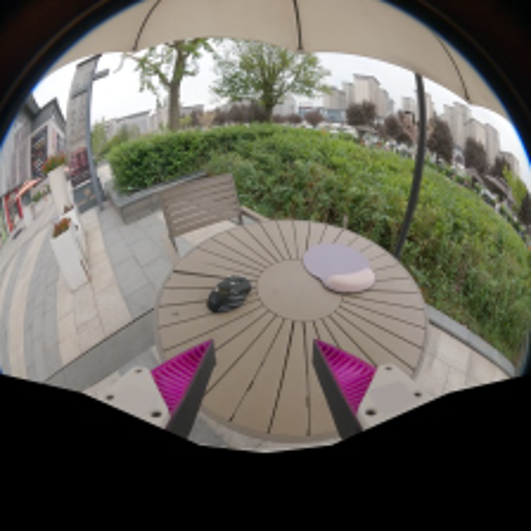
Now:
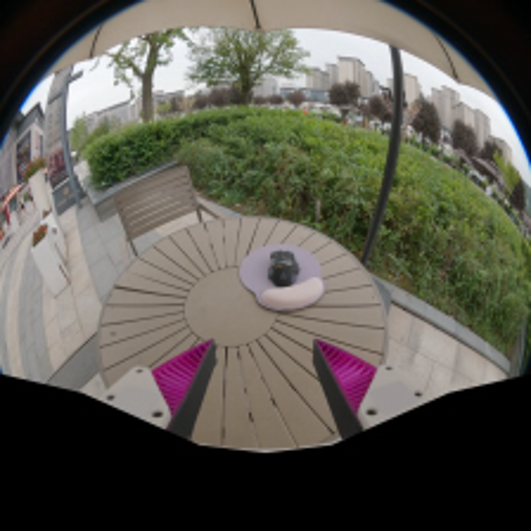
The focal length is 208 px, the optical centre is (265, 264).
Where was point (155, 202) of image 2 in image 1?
[200, 204]
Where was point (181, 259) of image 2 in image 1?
[244, 250]
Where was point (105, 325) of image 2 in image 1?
[164, 306]
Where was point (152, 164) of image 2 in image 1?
[180, 174]
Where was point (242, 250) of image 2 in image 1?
[302, 246]
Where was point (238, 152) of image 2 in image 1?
[267, 168]
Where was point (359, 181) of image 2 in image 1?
[384, 199]
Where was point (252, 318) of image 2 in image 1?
[321, 299]
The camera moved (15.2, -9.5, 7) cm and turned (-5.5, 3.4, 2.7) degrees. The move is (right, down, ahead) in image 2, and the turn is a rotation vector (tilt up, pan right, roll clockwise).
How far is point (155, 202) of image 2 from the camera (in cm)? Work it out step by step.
Same point in image 1: (200, 204)
Lens distortion: too large to triangulate
Depth ~ 103.2 cm
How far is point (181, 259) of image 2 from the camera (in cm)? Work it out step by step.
Same point in image 1: (244, 250)
Lens distortion: too large to triangulate
Depth ~ 63.1 cm
